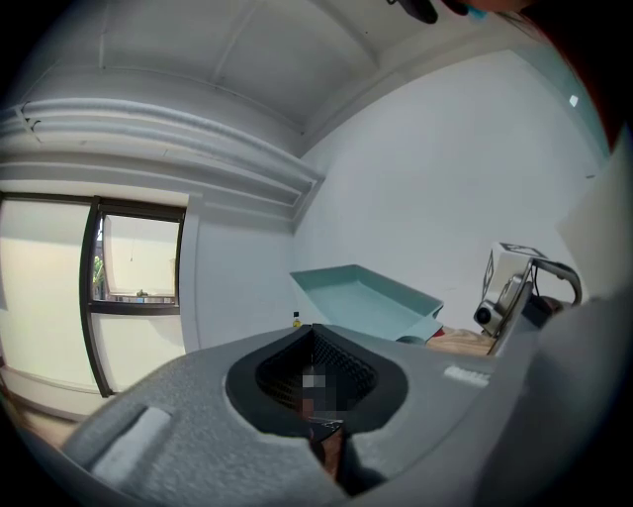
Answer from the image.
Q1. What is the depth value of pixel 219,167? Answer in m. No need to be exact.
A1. ~1.02 m.

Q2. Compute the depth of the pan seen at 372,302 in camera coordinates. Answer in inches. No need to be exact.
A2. ~10 in.

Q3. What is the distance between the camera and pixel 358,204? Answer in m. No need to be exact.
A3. ~1.02 m.

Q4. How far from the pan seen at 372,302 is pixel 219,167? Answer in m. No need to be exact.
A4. ~1.43 m.

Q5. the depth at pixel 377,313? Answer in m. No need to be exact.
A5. ~0.21 m.

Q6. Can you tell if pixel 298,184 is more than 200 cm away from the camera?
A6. No.

